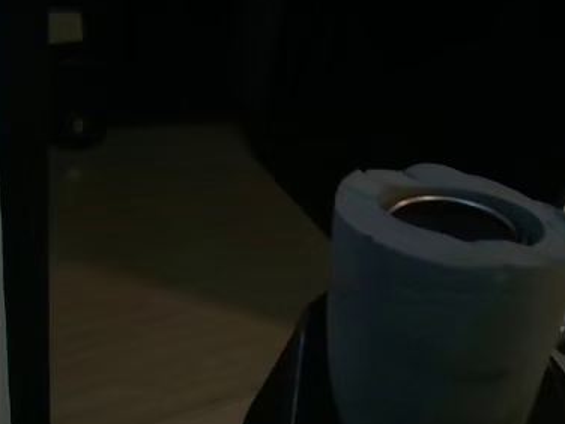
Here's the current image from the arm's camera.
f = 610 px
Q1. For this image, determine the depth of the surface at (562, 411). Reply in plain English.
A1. Looks like 0.07 m.

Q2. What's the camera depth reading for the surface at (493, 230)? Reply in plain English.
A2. 0.07 m.

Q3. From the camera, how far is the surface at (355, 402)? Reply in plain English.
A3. 0.06 m.

